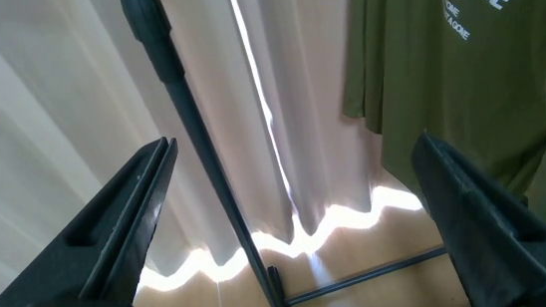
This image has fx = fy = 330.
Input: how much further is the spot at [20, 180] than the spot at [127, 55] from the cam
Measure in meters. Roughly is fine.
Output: Approximately 0.10m.
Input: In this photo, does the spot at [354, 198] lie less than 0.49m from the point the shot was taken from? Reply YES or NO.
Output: NO.
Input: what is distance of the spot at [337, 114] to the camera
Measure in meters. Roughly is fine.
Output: Estimated at 0.68m.
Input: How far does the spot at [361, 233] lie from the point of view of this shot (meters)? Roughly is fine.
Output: The depth is 0.89m.
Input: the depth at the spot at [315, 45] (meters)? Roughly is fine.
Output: Close to 0.58m.
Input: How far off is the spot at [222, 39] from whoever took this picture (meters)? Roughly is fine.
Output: It's 0.51m away.
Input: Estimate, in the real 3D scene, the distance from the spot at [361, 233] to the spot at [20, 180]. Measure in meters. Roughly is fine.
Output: About 0.80m apart.
